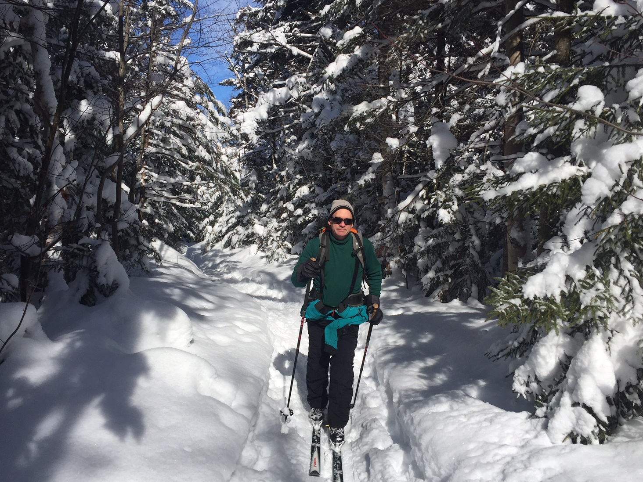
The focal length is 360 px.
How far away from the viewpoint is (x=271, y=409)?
468 cm

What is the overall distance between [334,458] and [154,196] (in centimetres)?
1225

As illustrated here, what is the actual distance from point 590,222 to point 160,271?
11650mm

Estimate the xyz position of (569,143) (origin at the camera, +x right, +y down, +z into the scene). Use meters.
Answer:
(2.28, -0.90, 3.38)

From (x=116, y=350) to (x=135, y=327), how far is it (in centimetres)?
74

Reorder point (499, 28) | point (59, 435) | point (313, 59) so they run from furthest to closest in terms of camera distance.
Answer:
point (313, 59), point (499, 28), point (59, 435)

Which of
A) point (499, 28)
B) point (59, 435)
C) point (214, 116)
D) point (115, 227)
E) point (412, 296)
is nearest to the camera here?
point (59, 435)

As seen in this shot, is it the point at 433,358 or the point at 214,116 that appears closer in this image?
the point at 433,358

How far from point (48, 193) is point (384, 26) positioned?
6891mm

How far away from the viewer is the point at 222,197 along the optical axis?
1866 centimetres

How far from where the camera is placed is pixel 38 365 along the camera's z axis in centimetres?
341

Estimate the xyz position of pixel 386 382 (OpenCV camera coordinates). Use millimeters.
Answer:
(935, 2035, 5310)

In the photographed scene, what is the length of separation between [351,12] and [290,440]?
26.8 ft

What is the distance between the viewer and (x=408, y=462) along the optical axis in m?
3.59

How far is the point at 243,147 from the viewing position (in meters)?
21.6

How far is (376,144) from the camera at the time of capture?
9.08 metres

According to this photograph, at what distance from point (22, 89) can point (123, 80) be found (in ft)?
6.97

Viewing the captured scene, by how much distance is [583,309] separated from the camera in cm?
285

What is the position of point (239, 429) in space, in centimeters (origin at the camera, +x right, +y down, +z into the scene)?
(-82, 188, 365)

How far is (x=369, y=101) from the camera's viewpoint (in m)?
8.76

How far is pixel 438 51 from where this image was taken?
7.60 m

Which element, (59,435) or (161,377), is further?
(161,377)
